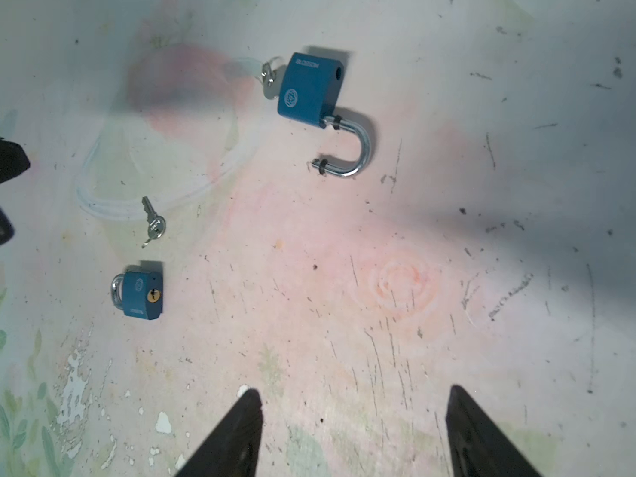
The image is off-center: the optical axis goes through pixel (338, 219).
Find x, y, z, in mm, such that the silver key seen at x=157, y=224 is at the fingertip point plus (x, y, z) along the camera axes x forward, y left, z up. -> 165, 171, 61
